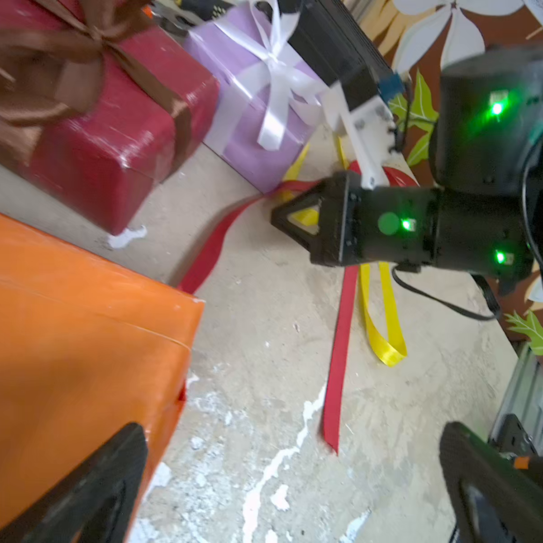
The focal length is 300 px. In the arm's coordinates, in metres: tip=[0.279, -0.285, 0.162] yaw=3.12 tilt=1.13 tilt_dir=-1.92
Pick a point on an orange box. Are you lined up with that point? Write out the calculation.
Orange box: pixel (30, 347)
Spot straight below the gripper: (172, 457)
Offset right in the image ≈ -0.083 m
Offset up in the image ≈ 0.032 m
Image right, in the arm's axes = (cos(yaw), sin(yaw)) = (cos(3.12), sin(3.12)) = (-1.000, 0.022)
Image up, in the arm's axes = (-sin(yaw), cos(yaw)) = (-0.022, -1.000)
Move = offset right × image right + offset up × image up = -0.083 × (-1.000, 0.022) + 0.032 × (-0.022, -1.000) = (0.082, -0.034) m
Goal = tip + move = (0.279, -0.285) + (0.082, -0.034) = (0.361, -0.319) m
Length of the move = √(0.082² + (-0.034)²) = 0.089 m
Lined up (within 0.02 m)? 0.089 ≥ 0.02, so no
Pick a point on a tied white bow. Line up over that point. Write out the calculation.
Tied white bow: pixel (274, 72)
Spot straight below the gripper: (172, 457)
Offset right in the image ≈ 0.008 m
Offset up in the image ≈ 0.296 m
Image right, in the arm's axes = (cos(yaw), sin(yaw)) = (cos(3.12), sin(3.12)) = (-1.000, 0.022)
Image up, in the arm's axes = (-sin(yaw), cos(yaw)) = (-0.022, -1.000)
Move = offset right × image right + offset up × image up = 0.008 × (-1.000, 0.022) + 0.296 × (-0.022, -1.000) = (-0.015, -0.296) m
Goal = tip + move = (0.279, -0.285) + (-0.015, -0.296) = (0.264, -0.581) m
Length of the move = √((-0.015)² + (-0.296)²) = 0.296 m
Lined up before the move (within 0.02 m)? 0.296 ≥ 0.02, so no
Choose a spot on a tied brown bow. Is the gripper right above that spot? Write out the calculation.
Tied brown bow: pixel (39, 72)
Spot straight below the gripper: (172, 457)
Offset right in the image ≈ -0.129 m
Offset up in the image ≈ 0.168 m
Image right, in the arm's axes = (cos(yaw), sin(yaw)) = (cos(3.12), sin(3.12)) = (-1.000, 0.022)
Image up, in the arm's axes = (-sin(yaw), cos(yaw)) = (-0.022, -1.000)
Move = offset right × image right + offset up × image up = -0.129 × (-1.000, 0.022) + 0.168 × (-0.022, -1.000) = (0.125, -0.171) m
Goal = tip + move = (0.279, -0.285) + (0.125, -0.171) = (0.404, -0.456) m
Length of the move = √(0.125² + (-0.171)²) = 0.212 m
Lined up (within 0.02 m)? 0.212 ≥ 0.02, so no
